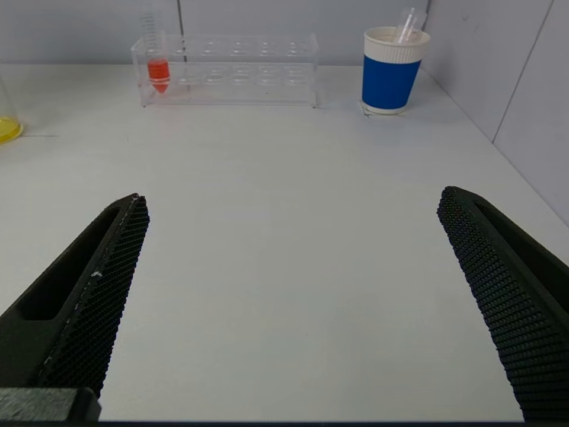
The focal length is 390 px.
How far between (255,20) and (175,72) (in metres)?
0.17

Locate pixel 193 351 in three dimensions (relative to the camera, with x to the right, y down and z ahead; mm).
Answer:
(-56, 85, 233)

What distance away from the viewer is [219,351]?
233 mm

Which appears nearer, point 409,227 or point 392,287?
point 392,287

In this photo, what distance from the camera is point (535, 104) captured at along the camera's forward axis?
1.273 feet

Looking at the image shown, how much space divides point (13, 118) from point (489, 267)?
1.696ft

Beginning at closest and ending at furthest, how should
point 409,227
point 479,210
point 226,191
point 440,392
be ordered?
point 479,210 < point 440,392 < point 409,227 < point 226,191

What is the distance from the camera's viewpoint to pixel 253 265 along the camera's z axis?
29.2cm

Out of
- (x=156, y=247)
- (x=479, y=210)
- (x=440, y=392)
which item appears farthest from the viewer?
(x=156, y=247)

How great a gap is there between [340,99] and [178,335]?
411 millimetres

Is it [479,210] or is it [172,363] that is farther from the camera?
[172,363]

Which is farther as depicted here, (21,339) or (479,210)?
(479,210)

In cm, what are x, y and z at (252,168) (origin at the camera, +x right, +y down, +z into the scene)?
(-3.3, -4.6, 39.8)

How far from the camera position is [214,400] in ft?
0.69

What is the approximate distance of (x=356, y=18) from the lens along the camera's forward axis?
2.079 ft

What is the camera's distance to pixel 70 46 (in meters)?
0.64

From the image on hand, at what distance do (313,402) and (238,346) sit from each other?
56 mm

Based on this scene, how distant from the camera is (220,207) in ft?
1.14

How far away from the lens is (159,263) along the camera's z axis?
28.9cm

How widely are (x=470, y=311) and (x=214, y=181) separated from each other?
0.800 ft

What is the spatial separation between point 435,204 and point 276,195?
14.6 centimetres

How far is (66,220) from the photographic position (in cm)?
32.4

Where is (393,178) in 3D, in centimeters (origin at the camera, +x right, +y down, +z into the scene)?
(10.8, -3.5, 39.3)
